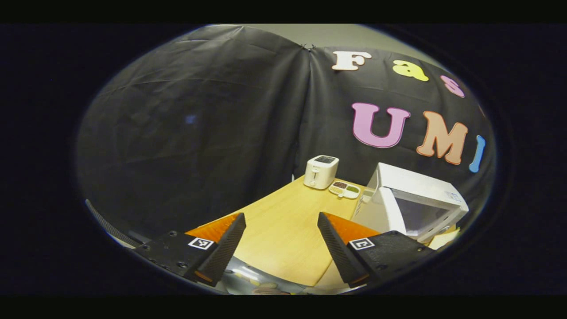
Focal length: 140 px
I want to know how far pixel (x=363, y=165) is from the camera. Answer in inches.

Its depth is about 27.6 in.

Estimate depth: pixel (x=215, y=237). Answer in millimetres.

Roughly 87 mm.

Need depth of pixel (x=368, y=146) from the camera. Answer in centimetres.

I'd say 65.8 cm.

